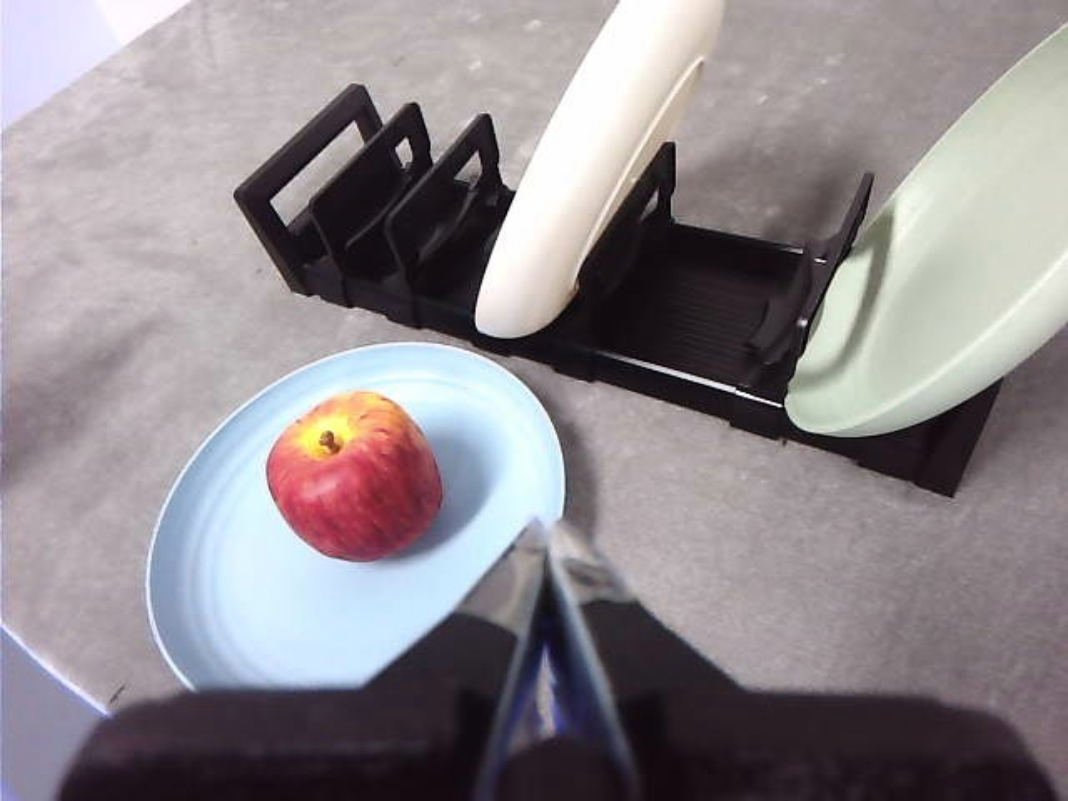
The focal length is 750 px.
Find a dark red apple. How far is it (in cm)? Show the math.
Location: (354, 476)
Opposite edges: (309, 409), (403, 549)
Size in the image = sqrt((403 - 309)^2 + (549 - 409)^2) = 169 px
True size ≈ 7.5 cm
Distance from the camera = focal length * true size / size in the image = 750 * 7.5 / 169 = 33.3 cm
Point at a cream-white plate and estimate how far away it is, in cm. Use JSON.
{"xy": [601, 151], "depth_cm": 26.8}
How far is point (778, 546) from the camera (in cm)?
32.7
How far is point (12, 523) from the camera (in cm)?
41.0
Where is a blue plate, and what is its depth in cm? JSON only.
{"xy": [236, 603], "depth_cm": 34.9}
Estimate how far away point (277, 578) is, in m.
0.35
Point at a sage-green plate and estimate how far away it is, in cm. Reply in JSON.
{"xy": [952, 284], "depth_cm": 32.1}
